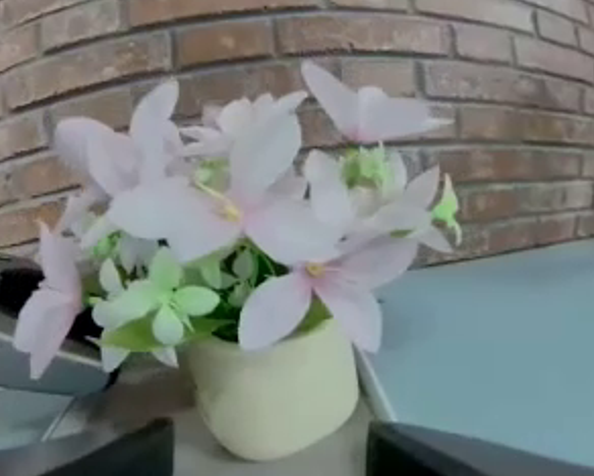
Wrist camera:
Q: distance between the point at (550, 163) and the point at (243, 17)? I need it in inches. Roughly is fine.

20 in.

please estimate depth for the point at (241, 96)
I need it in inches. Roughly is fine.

14 in.

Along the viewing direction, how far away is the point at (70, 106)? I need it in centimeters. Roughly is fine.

31 cm.

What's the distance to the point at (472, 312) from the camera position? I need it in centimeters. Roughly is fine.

31 cm.

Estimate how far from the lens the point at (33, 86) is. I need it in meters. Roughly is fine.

0.29 m.

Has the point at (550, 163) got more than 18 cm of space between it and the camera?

Yes.

